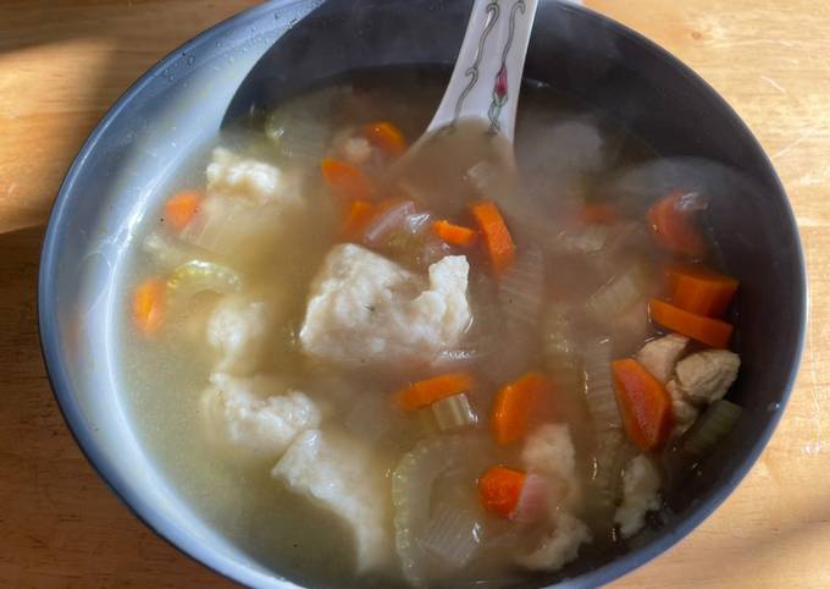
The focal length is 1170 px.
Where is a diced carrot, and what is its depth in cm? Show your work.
Location: (642, 403)
Opposite edges: (625, 359), (658, 447)
Size in pixels = sqrt((658 - 625)^2 + (447 - 359)^2) = 94 px
Actual size ≈ 2.1 cm
Depth = focal length * actual size / size in pixels = 1170 * 2.1 / 94 = 26.1 cm
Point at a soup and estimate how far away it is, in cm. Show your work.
Location: (424, 343)
Opposite edges: (126, 319), (736, 363)
Size in pixels = sqrt((736 - 126)^2 + (363 - 319)^2) = 612 px
Actual size ≈ 14.6 cm
Depth = focal length * actual size / size in pixels = 1170 * 14.6 / 612 = 27.9 cm
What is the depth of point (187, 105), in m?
0.29
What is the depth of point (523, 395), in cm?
27.4
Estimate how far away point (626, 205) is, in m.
0.30
